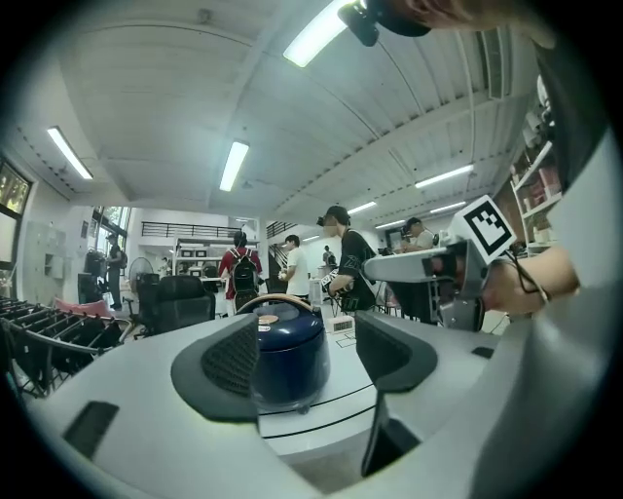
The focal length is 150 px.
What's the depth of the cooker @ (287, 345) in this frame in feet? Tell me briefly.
The camera sees the cooker @ (287, 345) at a depth of 0.9ft.
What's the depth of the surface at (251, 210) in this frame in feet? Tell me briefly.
The camera sees the surface at (251, 210) at a depth of 12.4ft.
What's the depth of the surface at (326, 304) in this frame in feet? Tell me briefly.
The camera sees the surface at (326, 304) at a depth of 12.6ft.
